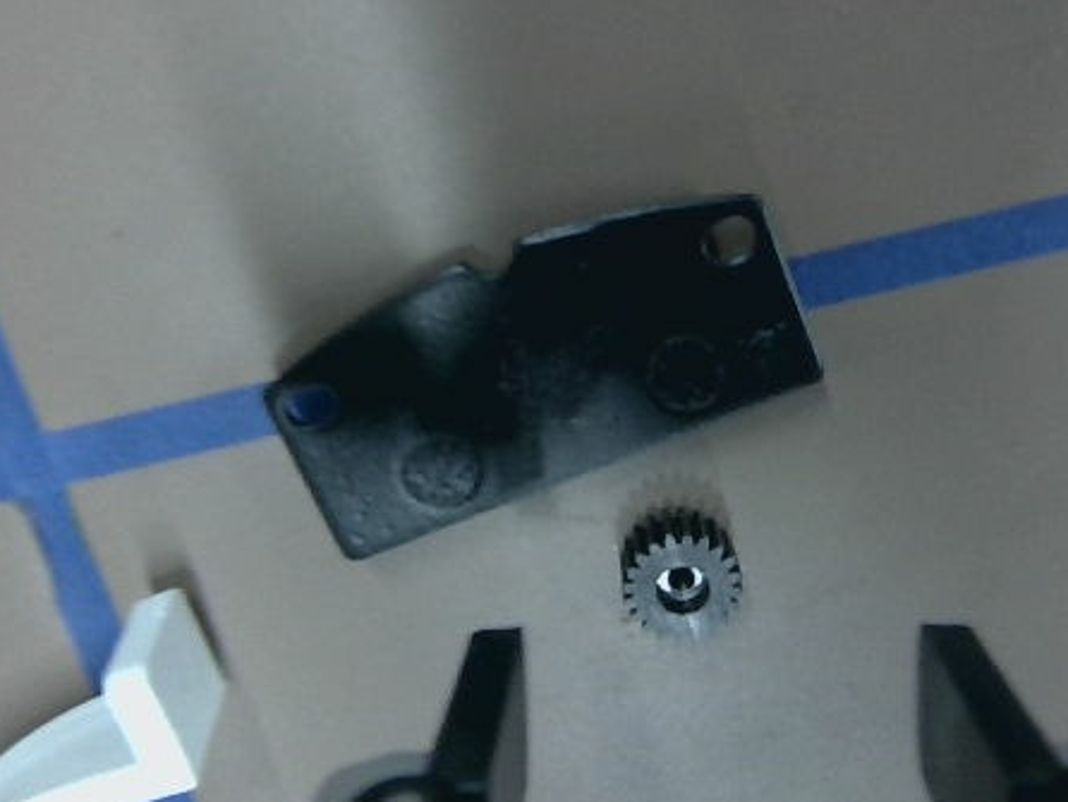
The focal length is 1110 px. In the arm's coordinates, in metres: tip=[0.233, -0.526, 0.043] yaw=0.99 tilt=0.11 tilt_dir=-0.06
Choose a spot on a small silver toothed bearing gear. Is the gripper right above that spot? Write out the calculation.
Small silver toothed bearing gear: pixel (683, 580)
Going straight down, the gripper lands at: (694, 570)
Gap right in the image ≈ -0.002 m
Gap up in the image ≈ -0.005 m
Image right, in the arm's axes = (cos(yaw), sin(yaw)) = (cos(0.99), sin(0.99)) = (0.549, 0.836)
Image up, in the arm's axes = (-sin(yaw), cos(yaw)) = (-0.836, 0.549)
Move = gap right × image right + gap up × image up = -0.002 × (0.549, 0.836) + (-0.005) × (-0.836, 0.549) = (0.003, -0.004) m
Target = tip + move = (0.233, -0.526) + (0.003, -0.004) = (0.236, -0.530) m
Distance to move = √(0.003² + (-0.004)²) = 0.005 m
Lined up (within 0.02 m)? 0.005 < 0.02, so yes
